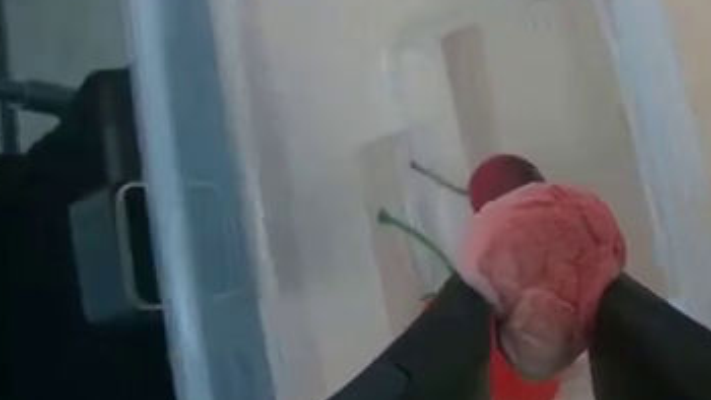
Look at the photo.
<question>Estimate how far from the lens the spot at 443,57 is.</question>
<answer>Depth: 22.1 centimeters.</answer>
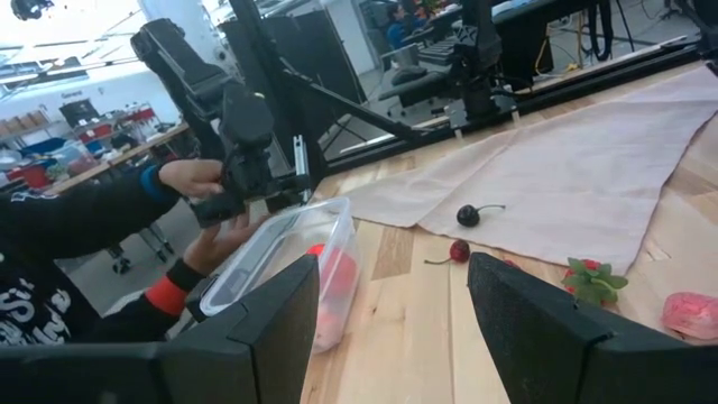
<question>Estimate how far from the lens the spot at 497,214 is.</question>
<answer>Depth: 42.3 centimeters.</answer>
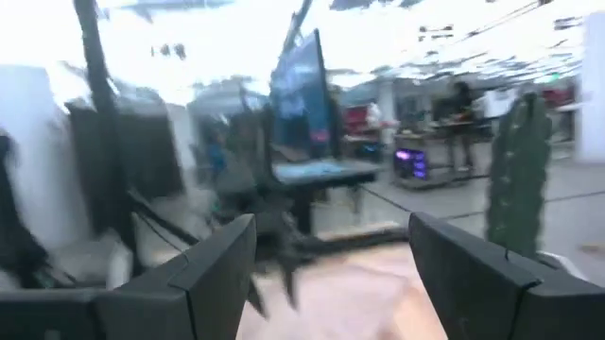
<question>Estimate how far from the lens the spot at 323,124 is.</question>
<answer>Depth: 116.1 centimeters.</answer>
